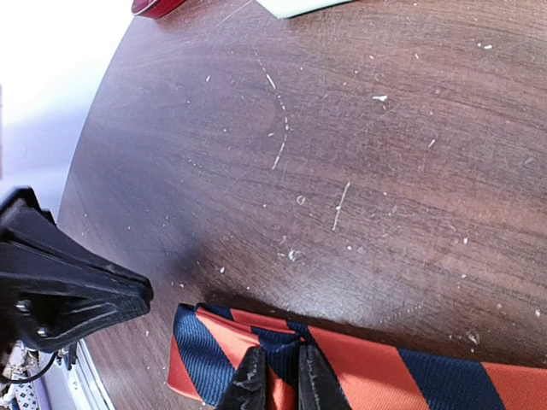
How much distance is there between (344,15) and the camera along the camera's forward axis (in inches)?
4.65

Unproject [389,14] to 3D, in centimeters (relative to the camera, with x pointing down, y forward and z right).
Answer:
(-8.3, 10.3, 4.9)

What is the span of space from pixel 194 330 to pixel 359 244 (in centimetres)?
7.4

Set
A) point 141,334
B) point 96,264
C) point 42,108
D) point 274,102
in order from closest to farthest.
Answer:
point 96,264 < point 274,102 < point 141,334 < point 42,108

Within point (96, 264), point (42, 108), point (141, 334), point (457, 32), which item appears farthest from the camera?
point (42, 108)

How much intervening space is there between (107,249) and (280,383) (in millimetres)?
216

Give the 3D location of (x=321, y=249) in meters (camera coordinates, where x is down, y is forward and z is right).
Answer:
(0.017, 0.104, 0.016)

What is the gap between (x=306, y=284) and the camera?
0.345 ft

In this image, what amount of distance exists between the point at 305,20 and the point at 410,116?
8.5 centimetres

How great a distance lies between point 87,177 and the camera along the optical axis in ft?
1.034

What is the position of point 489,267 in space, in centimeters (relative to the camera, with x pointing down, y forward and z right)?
(1.9, 6.8, 6.2)

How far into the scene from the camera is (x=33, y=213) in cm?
11.1

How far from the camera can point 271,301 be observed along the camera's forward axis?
11.3cm

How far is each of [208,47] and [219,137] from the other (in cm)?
8.6

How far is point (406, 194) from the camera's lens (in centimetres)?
8.9

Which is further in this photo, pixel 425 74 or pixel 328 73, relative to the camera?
pixel 328 73

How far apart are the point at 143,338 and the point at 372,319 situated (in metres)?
0.157

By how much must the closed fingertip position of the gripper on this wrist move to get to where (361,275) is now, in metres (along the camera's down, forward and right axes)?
(-0.030, 0.001, 0.027)

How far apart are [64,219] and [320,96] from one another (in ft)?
1.454

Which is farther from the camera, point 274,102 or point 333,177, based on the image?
point 274,102

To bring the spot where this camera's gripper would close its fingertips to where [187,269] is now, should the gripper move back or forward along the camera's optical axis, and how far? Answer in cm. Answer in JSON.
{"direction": "forward", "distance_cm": 5.8}

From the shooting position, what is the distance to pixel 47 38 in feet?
1.058

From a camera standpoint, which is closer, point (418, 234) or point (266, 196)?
point (418, 234)

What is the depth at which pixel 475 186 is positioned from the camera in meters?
0.075

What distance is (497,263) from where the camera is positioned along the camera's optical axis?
0.067m

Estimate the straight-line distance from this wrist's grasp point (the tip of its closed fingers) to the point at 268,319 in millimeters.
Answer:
17

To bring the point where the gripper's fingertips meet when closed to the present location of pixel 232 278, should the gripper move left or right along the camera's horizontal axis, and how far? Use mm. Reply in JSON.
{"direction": "left", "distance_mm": 22}
